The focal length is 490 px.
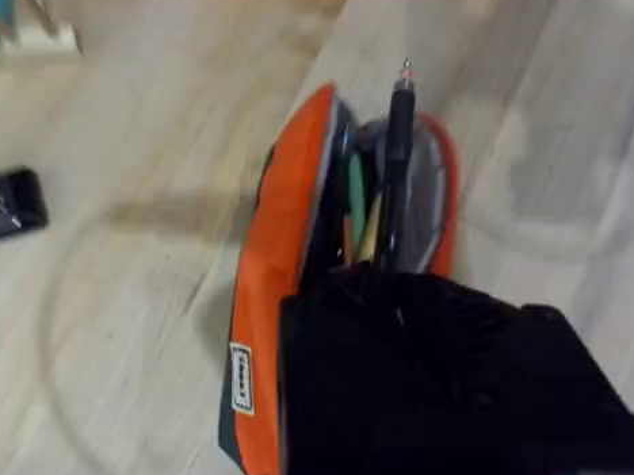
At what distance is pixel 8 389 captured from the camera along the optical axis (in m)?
0.286

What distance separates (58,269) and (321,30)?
24.1 centimetres

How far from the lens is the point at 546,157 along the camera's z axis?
36.1cm

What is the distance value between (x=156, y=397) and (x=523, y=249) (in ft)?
0.855

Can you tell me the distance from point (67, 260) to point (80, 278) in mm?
14

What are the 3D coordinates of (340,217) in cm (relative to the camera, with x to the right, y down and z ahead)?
(1.4, -1.2, 29.8)

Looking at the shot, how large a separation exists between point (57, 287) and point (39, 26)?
0.556 ft

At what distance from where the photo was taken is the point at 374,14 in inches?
14.07

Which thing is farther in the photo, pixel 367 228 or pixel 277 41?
pixel 277 41

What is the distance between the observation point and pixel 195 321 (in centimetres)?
30.9

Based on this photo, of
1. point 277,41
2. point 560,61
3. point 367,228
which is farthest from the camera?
point 560,61

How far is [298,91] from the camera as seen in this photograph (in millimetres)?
341

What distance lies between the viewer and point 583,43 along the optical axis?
0.378 m

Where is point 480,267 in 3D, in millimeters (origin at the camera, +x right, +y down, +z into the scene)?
(108, 20, 342)

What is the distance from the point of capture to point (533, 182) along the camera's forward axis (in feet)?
1.170

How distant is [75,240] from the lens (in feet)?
0.998

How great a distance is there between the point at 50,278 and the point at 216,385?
0.125 meters

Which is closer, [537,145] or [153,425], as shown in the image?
[153,425]

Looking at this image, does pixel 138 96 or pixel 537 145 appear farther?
pixel 537 145

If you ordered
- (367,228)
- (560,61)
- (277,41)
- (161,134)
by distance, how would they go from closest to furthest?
1. (367,228)
2. (161,134)
3. (277,41)
4. (560,61)

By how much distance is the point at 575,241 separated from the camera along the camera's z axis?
35.5cm

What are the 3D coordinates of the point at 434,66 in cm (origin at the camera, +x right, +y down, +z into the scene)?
(8.2, -12.0, 35.8)

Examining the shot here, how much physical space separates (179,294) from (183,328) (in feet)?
0.071
